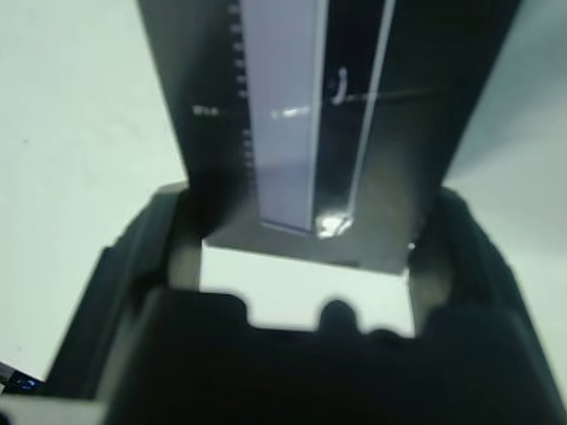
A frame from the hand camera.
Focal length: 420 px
Where along the depth axis is pixel <9, 100>, counting from the camera?
Answer: 14.6 centimeters.
how far pixel <50, 147> from the lid at <328, 49>
Answer: 12.9 centimeters.
hey which is further back, pixel <164, 54> or pixel <19, 31>
Answer: Pixel <19, 31>.
